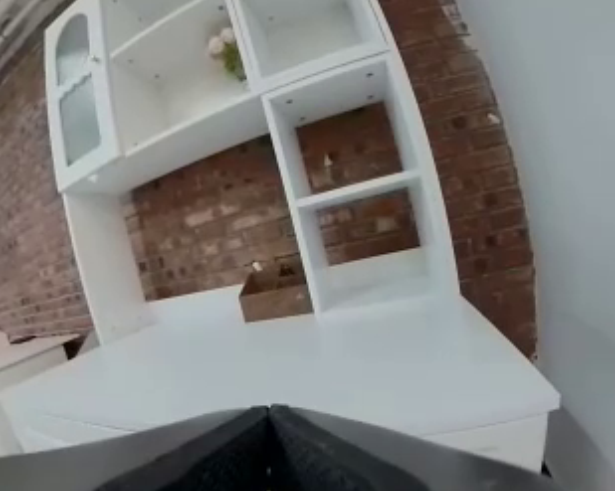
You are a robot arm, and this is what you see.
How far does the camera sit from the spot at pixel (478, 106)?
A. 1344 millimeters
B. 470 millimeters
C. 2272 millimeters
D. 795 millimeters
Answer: D
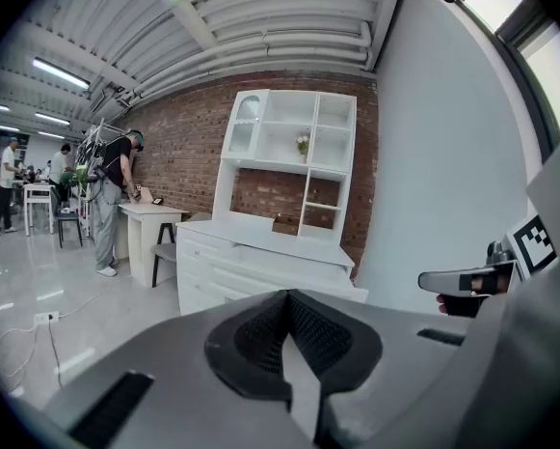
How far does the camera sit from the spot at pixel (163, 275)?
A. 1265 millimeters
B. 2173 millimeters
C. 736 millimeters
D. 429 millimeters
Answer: A
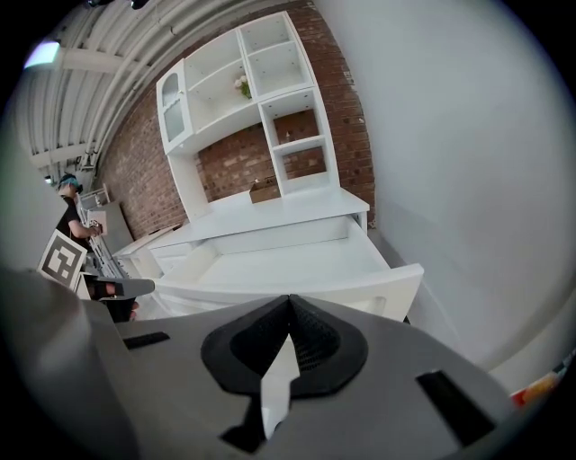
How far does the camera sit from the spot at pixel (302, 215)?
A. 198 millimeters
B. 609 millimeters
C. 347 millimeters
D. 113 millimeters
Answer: C
